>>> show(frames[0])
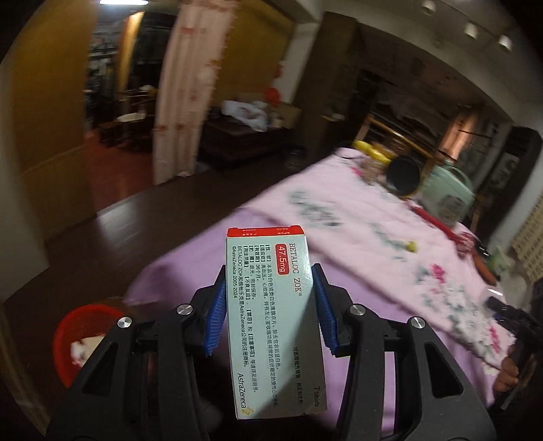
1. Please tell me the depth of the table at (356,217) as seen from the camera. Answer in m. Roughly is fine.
0.4 metres.
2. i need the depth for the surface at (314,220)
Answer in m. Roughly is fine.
0.3 metres.
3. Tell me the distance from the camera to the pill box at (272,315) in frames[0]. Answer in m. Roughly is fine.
0.1 metres.
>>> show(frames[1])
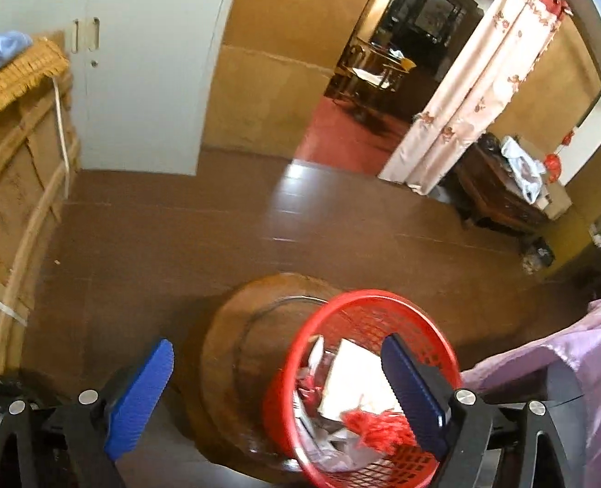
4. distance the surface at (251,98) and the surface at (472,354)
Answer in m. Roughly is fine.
1.6 metres.
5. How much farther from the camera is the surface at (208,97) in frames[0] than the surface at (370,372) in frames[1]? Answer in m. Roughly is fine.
1.3 metres.
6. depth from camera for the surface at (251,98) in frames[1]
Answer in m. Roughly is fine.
1.2 metres.
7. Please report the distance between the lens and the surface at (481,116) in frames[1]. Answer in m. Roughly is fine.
1.3 metres.
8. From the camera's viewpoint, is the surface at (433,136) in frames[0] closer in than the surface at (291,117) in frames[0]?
No.
